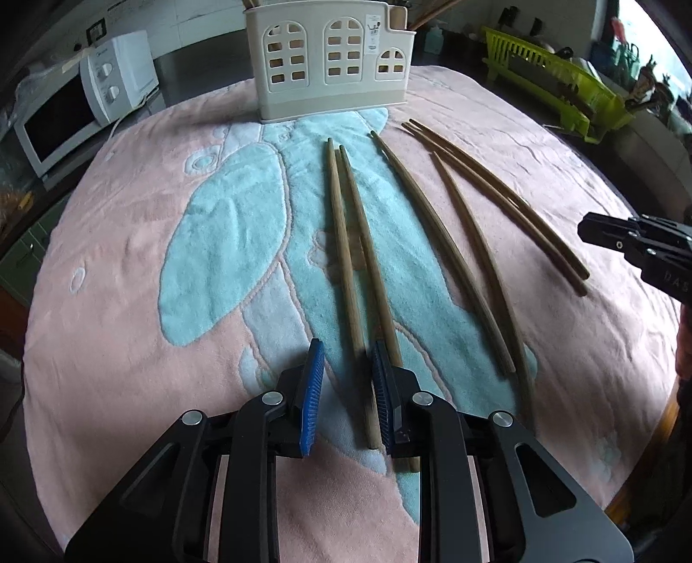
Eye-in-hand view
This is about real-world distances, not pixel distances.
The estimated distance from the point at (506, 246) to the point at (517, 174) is 4 inches.
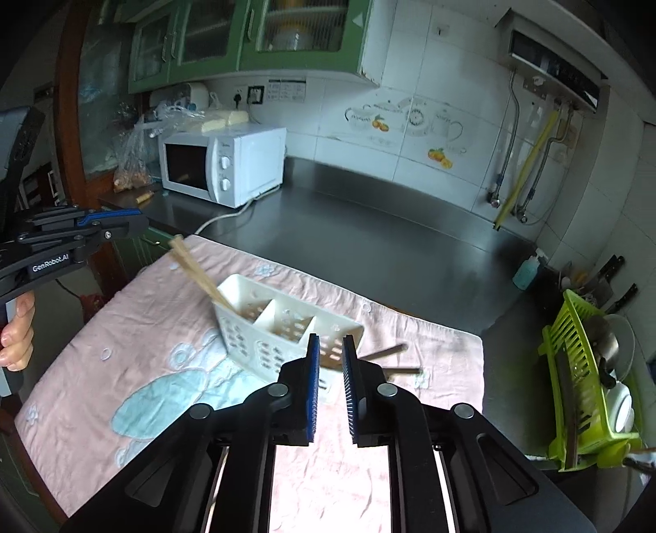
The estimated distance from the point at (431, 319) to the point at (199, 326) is 20 inches.
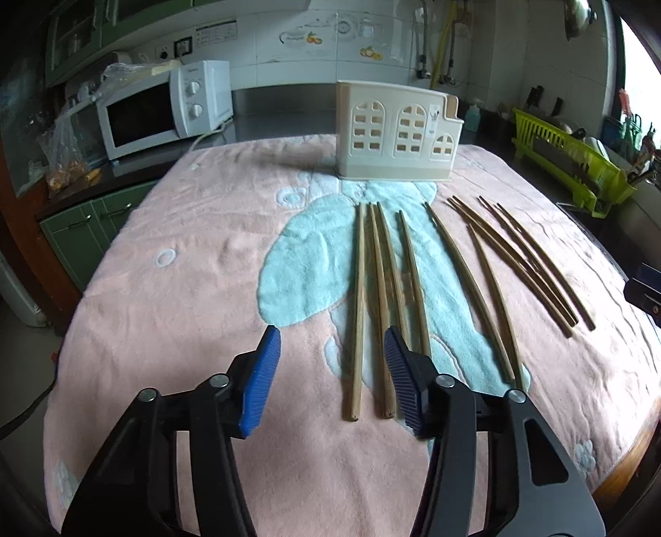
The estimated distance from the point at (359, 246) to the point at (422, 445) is 7 inches.
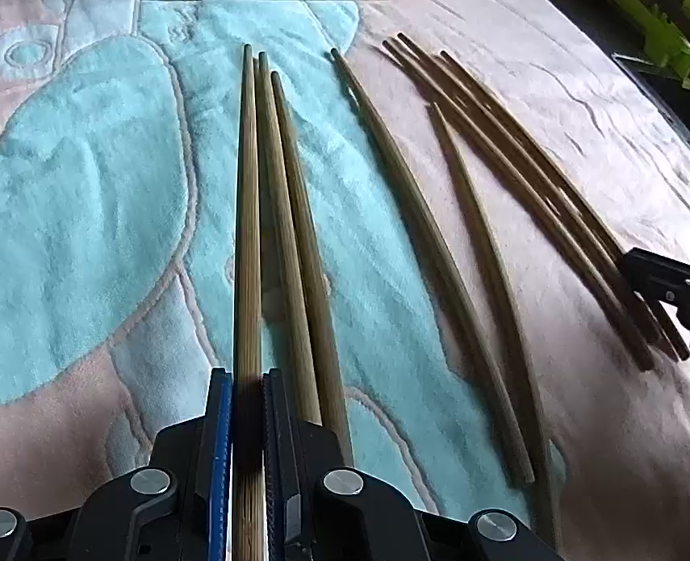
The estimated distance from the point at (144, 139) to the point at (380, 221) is 4 inches.
